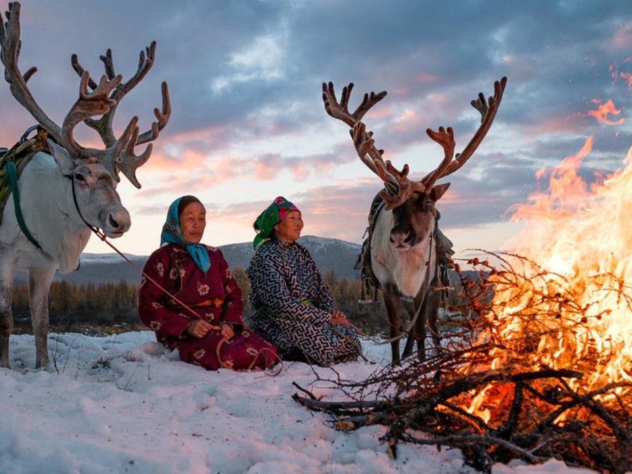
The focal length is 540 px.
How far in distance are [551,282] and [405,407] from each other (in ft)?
4.05

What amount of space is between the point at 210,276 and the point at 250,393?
5.65ft

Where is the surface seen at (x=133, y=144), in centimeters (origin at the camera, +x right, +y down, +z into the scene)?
(-176, -89, 524)

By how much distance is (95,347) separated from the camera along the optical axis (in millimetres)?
6559

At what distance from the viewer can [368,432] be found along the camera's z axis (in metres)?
2.83

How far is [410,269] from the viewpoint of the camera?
6078 mm

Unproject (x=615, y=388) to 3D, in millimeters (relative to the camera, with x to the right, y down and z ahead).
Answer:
(1533, 774, 2779)

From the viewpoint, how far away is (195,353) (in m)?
4.96

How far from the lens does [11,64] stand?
17.4 feet

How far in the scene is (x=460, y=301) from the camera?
4.20 meters

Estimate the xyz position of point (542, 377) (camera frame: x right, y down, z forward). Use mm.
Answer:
(1137, 704, 2721)

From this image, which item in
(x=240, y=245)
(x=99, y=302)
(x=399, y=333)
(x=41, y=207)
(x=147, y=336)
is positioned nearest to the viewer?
(x=41, y=207)

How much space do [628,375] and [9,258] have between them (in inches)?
196

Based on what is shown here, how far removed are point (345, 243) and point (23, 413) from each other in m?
56.2

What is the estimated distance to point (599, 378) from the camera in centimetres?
299

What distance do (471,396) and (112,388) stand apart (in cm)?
250

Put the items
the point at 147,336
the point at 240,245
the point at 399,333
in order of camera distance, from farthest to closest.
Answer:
the point at 240,245 → the point at 147,336 → the point at 399,333

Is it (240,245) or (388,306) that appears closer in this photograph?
(388,306)

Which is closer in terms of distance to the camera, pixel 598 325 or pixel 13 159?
pixel 598 325

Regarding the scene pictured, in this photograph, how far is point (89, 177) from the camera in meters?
4.84

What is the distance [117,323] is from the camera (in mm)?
12852

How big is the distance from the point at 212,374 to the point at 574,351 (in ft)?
9.42

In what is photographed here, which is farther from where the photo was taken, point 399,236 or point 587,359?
point 399,236
